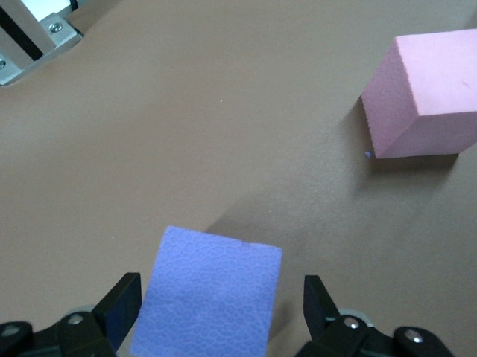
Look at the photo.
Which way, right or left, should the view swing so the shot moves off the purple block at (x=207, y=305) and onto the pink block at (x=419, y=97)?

Right

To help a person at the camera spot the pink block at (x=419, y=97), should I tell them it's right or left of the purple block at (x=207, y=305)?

Right

